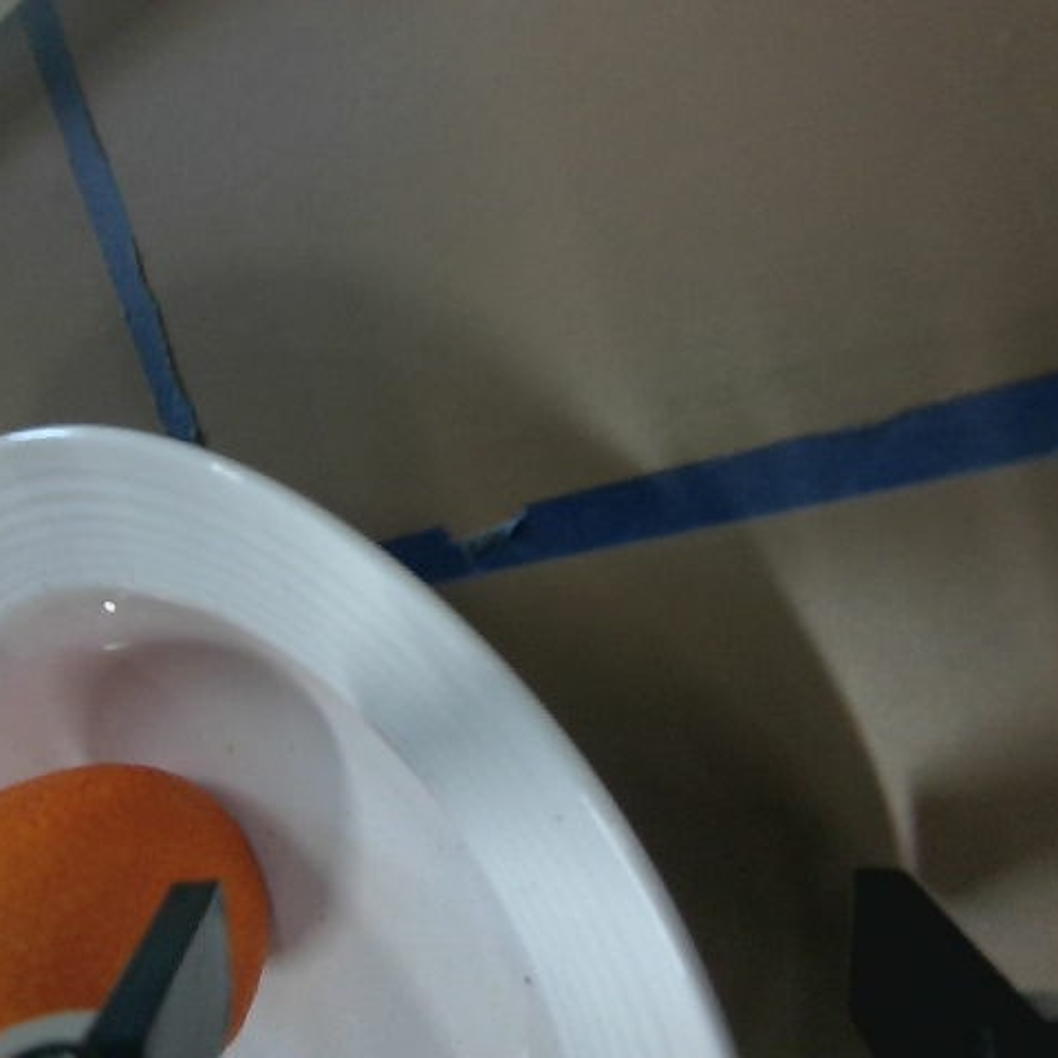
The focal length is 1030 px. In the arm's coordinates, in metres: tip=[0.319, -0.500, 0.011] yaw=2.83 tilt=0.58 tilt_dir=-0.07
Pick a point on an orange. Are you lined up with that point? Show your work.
Orange: pixel (7, 915)
Spot straight below the gripper: (531, 898)
Gap right in the picture ≈ -0.072 m
Gap up in the picture ≈ -0.003 m
Picture right, in the arm's axes = (cos(yaw), sin(yaw)) = (cos(2.83), sin(2.83)) = (-0.952, 0.307)
Picture up, in the arm's axes = (-sin(yaw), cos(yaw)) = (-0.307, -0.952)
Move = gap right × picture right + gap up × picture up = -0.072 × (-0.952, 0.307) + (-0.003) × (-0.307, -0.952) = (0.069, -0.019) m
Target = tip + move = (0.319, -0.500) + (0.069, -0.019) = (0.388, -0.519) m
Length of the move = √(0.069² + (-0.019)²) = 0.072 m
Lined up (within 0.02 m)? 0.072 ≥ 0.02, so no
